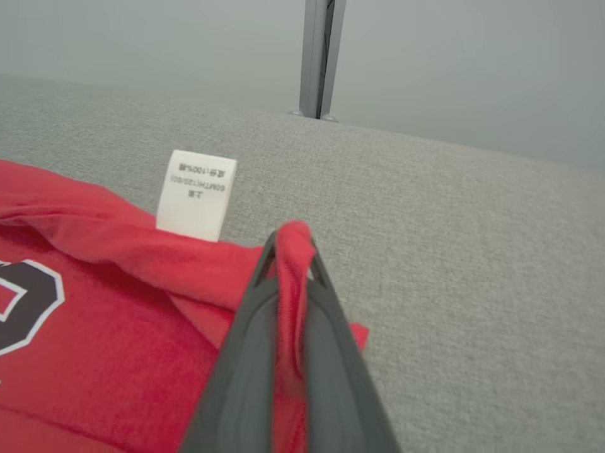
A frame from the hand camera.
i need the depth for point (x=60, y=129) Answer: roughly 27.3 centimetres
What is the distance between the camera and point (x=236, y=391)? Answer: roughly 5.6 centimetres
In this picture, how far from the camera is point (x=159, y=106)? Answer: roughly 34.0 centimetres
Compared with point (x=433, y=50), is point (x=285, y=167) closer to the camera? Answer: yep
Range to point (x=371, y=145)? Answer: roughly 30.2 centimetres
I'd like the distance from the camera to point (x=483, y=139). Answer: roughly 58.3 centimetres
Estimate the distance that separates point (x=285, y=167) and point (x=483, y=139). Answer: roughly 50.1 centimetres
